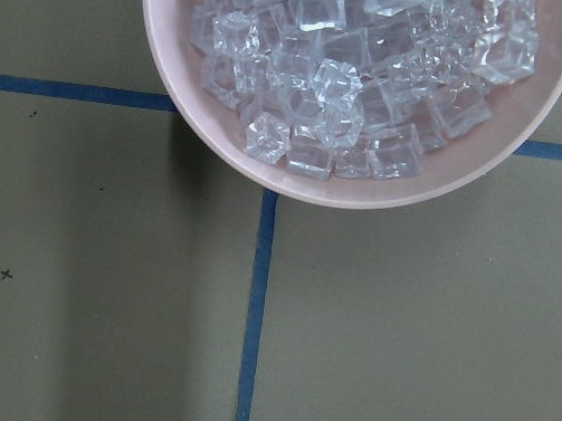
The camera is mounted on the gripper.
**Is the gap between the camera and the spot at pixel (372, 94) smaller than 600 millimetres? (yes/no)**
yes

**Quick one: the spot at pixel (288, 102) or the spot at pixel (63, 175), which is farther out from the camera? Answer in a sentence.**
In this photo, of the spot at pixel (63, 175) and the spot at pixel (288, 102), the more distant one is the spot at pixel (63, 175).

**Is the spot at pixel (98, 128) less than 400 millimetres out from the lens? (yes/no)**
yes

**How far is it from the spot at pixel (516, 17) over to the spot at pixel (288, 102) in mm? No need to be exact. Answer in a sentence.**
Going straight from the spot at pixel (516, 17) to the spot at pixel (288, 102) covers 122 millimetres.

